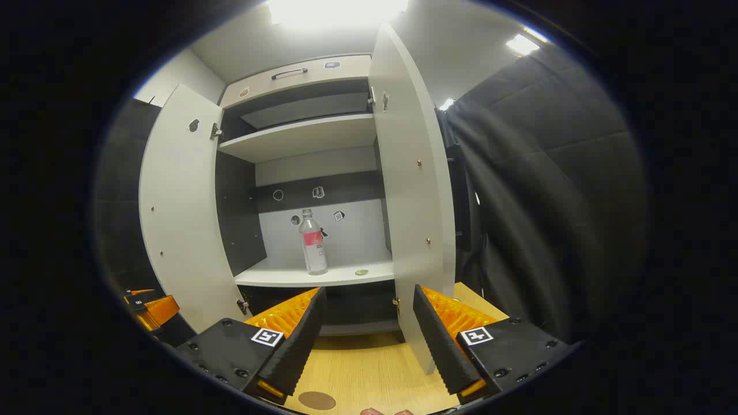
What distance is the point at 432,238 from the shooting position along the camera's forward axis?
194mm

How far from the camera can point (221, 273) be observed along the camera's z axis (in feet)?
1.150

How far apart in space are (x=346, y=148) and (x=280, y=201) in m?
0.375

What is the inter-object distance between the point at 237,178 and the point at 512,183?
1.237m

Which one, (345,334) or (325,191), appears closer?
(345,334)

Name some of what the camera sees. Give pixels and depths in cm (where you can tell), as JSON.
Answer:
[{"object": "bottle", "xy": [313, 242], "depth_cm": 46.5}, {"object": "coaster", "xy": [316, 400]}]

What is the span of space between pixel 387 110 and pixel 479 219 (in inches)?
39.96

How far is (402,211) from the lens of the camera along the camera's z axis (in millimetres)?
306

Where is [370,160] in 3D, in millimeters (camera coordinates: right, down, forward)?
(0, -236, 720)

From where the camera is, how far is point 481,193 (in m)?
0.982

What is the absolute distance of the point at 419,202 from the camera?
0.727 ft

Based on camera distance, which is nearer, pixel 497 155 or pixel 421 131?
pixel 421 131

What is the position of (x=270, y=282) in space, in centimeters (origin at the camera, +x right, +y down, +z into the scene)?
(-26.9, 21.8, 40.9)

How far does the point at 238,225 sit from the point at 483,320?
67.6 centimetres

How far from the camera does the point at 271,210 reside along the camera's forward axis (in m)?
0.725

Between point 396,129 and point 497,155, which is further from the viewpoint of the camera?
point 497,155

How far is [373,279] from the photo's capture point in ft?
1.463

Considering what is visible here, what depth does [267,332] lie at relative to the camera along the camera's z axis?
6.1 cm
